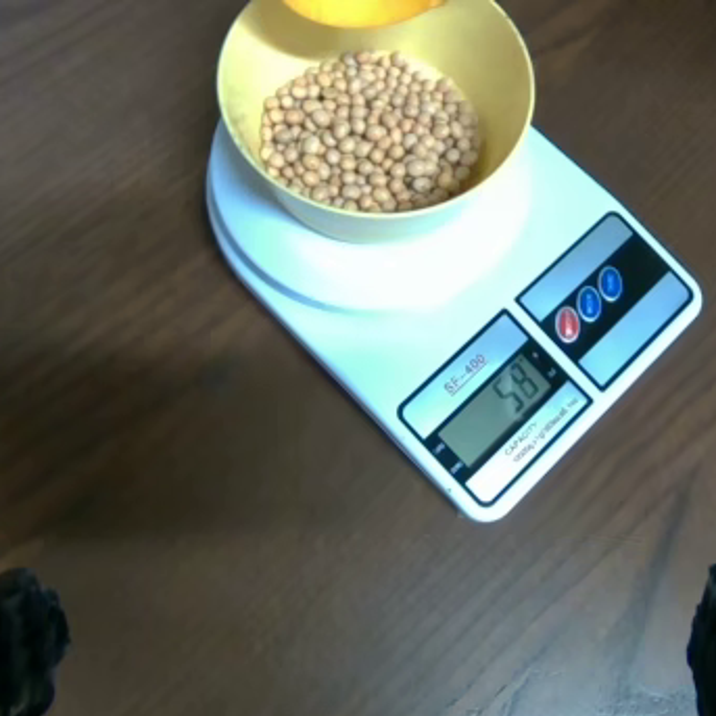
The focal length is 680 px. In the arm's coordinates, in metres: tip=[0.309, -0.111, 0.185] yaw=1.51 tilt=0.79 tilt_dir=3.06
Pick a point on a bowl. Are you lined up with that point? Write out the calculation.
Bowl: at (458, 38)
Going straight down, the gripper lands at: (365, 614)
Error right in the picture ≈ 0.033 m
Error up in the picture ≈ 0.224 m
Picture right, in the arm's axes = (cos(yaw), sin(yaw)) = (cos(1.51), sin(1.51)) = (0.061, 0.998)
Picture up, in the arm's axes = (-sin(yaw), cos(yaw)) = (-0.998, 0.061)
Move = error right * picture right + error up * picture up = 0.033 * (0.061, 0.998) + 0.224 * (-0.998, 0.061) = (-0.222, 0.047) m
Goal = tip + move = (0.309, -0.111) + (-0.222, 0.047) = (0.087, -0.064) m
Distance to move = sqrt((-0.222)^2 + 0.047^2) = 0.227 m
Lined up (within 0.02 m)? 0.227 >= 0.02, so no
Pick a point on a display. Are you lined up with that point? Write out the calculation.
Display: at (514, 393)
Going straight down, the gripper lands at: (365, 614)
Error right in the picture ≈ 0.062 m
Error up in the picture ≈ 0.089 m
Picture right, in the arm's axes = (cos(yaw), sin(yaw)) = (cos(1.51), sin(1.51)) = (0.061, 0.998)
Picture up, in the arm's axes = (-sin(yaw), cos(yaw)) = (-0.998, 0.061)
Move = error right * picture right + error up * picture up = 0.062 * (0.061, 0.998) + 0.089 * (-0.998, 0.061) = (-0.085, 0.067) m
Goal = tip + move = (0.309, -0.111) + (-0.085, 0.067) = (0.224, -0.044) m
Distance to move = sqrt((-0.085)^2 + 0.067^2) = 0.108 m
Lined up (within 0.02 m)? 0.108 >= 0.02, so no
